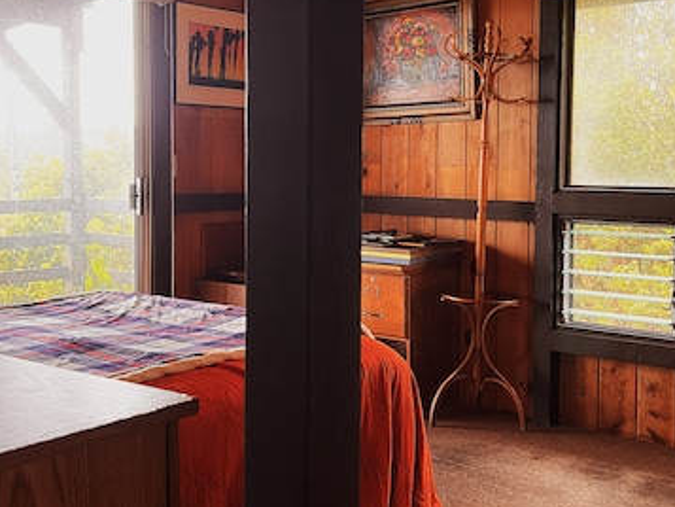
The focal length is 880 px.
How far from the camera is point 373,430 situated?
242 centimetres

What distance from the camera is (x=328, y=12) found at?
108 cm

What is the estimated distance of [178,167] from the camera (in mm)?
4411

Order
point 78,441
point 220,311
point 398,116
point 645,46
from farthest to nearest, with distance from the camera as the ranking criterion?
point 398,116
point 645,46
point 220,311
point 78,441

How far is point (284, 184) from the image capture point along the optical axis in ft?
3.64

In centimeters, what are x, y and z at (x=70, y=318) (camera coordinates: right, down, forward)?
(-84, 20, 277)

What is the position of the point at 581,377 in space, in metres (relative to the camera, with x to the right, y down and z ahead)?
(1.13, 0.57, 4.07)

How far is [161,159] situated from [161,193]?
0.17 meters

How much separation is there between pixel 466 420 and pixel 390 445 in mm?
1803

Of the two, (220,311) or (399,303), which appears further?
(399,303)

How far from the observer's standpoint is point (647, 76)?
3.78m

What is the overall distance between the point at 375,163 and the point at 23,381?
350 cm

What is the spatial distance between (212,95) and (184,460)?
2949mm

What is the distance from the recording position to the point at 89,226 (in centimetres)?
421

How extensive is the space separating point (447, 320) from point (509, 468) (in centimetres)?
101

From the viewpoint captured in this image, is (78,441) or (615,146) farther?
(615,146)

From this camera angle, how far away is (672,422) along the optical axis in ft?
12.5

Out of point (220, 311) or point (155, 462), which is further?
point (220, 311)

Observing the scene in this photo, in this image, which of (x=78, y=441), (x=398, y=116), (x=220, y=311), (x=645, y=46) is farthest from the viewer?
(x=398, y=116)

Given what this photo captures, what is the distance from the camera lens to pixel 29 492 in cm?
107

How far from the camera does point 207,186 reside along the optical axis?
458 centimetres

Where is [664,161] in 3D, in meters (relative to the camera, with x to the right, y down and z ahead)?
(1.41, -0.40, 3.76)

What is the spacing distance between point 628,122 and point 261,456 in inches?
123
